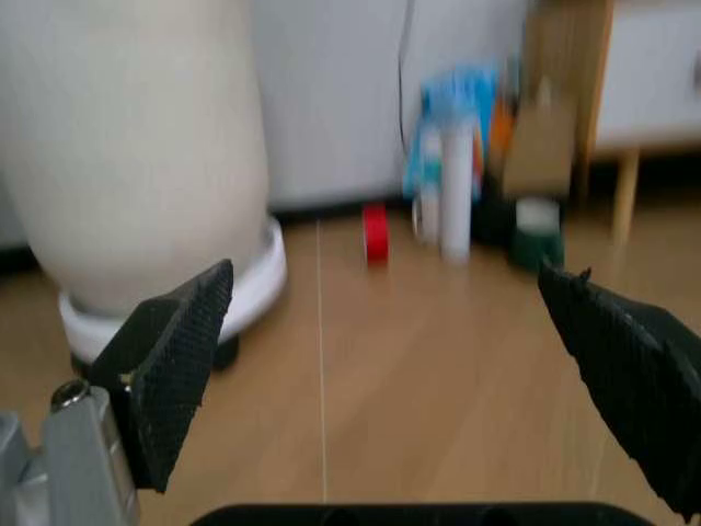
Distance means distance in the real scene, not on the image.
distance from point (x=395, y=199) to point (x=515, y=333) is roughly 52.4 cm
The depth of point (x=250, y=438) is 48.4 cm.
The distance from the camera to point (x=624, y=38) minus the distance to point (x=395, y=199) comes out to -38.4 cm.
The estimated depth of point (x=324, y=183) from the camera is 101.9 cm.
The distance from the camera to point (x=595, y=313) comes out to 9.6 cm.
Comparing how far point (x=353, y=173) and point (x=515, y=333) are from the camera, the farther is point (x=353, y=173).
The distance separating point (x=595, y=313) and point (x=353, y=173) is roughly 94.4 cm.
